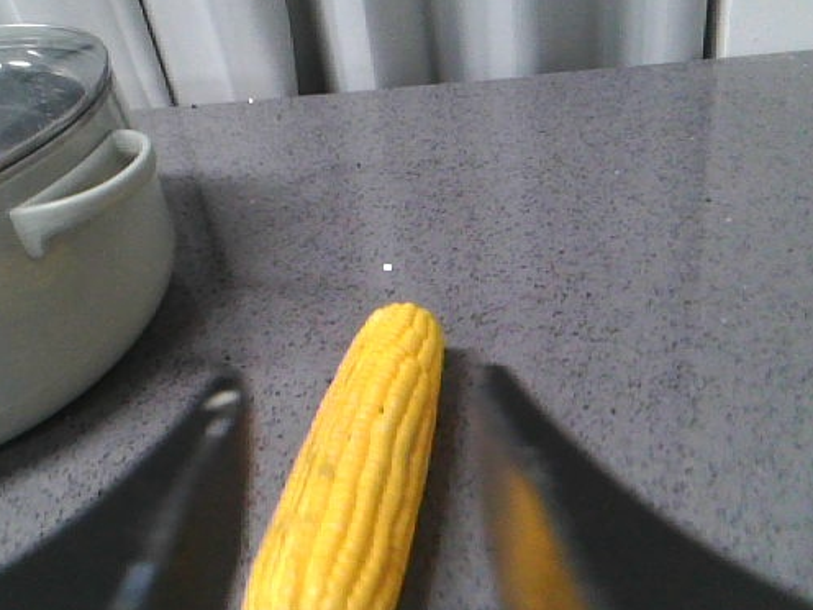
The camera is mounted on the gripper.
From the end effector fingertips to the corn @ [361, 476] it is 18 centimetres.
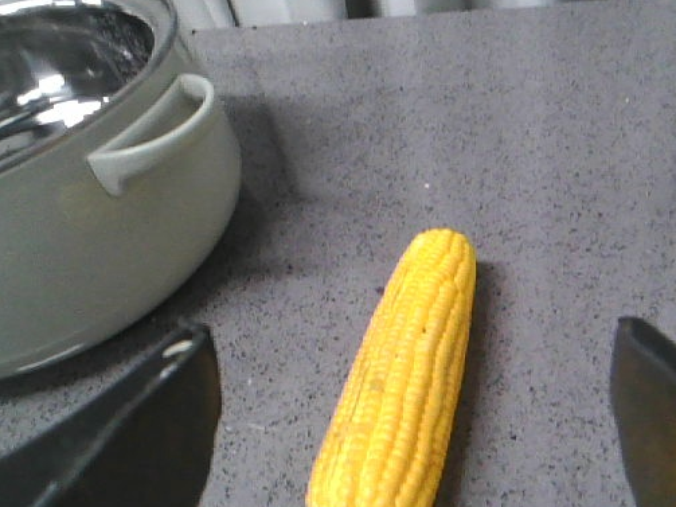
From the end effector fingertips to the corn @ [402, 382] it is 17 centimetres.
